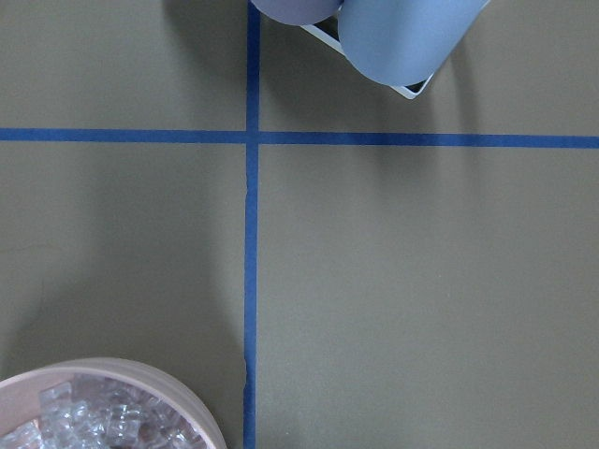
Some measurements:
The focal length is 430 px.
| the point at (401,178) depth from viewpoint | 35.3 cm |
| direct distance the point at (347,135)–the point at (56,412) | 30.5 cm |
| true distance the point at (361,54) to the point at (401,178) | 11.7 cm |
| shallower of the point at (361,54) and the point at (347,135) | the point at (361,54) |
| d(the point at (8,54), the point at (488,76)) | 38.4 cm |
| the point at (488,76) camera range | 35.1 cm |
